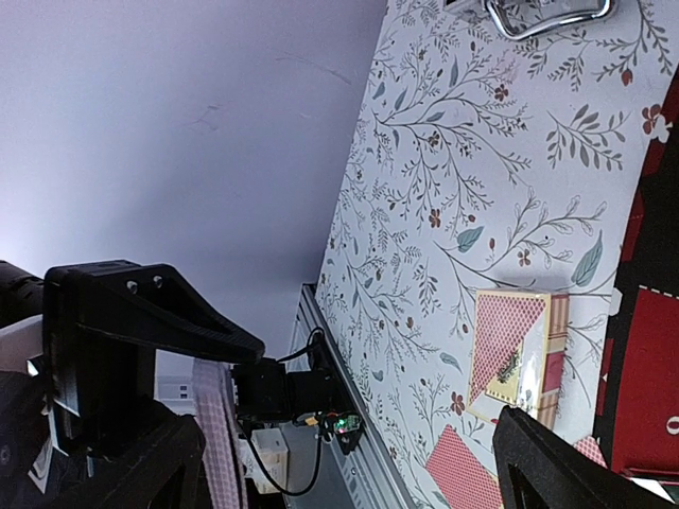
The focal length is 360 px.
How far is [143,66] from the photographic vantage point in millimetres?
409

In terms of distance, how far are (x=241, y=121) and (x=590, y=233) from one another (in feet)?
1.562

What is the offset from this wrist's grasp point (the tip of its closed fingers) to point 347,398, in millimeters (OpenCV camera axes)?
(7, 141, 362)

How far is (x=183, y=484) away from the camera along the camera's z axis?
8.4 cm

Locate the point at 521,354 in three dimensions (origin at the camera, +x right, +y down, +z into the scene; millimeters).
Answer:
(109, 61, 195)

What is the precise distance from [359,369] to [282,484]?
1.734 ft

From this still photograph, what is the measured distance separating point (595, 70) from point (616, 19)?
3.8cm

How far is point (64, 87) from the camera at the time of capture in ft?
1.236

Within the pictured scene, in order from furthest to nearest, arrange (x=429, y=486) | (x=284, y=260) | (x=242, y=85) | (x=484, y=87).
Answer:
(x=284, y=260)
(x=242, y=85)
(x=429, y=486)
(x=484, y=87)

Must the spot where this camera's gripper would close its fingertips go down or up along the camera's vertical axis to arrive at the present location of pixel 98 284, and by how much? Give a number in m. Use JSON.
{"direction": "up", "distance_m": 0.040}

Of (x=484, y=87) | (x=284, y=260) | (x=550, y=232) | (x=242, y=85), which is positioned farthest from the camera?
(x=284, y=260)

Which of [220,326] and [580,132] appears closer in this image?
[220,326]

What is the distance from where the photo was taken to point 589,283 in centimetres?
17.4

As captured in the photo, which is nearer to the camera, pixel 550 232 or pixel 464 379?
pixel 550 232

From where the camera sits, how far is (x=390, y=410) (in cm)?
36.4

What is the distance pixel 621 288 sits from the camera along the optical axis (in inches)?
6.00

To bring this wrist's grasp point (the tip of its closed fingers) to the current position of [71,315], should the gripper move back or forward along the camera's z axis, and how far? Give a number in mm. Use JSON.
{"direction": "forward", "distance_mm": 27}

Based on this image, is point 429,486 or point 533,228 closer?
point 533,228

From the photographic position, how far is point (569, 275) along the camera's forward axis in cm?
18.8

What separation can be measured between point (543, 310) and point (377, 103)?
344 millimetres

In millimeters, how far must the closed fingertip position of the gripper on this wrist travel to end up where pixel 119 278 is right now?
112

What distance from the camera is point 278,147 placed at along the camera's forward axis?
54.1cm

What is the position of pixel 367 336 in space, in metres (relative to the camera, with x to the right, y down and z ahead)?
(0.031, 0.100, 0.426)

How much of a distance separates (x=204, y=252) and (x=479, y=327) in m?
0.489

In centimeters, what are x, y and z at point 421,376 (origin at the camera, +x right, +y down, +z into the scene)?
(7.5, 11.6, 32.0)

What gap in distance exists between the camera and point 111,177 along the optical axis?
47.3 centimetres

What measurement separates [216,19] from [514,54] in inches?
15.53
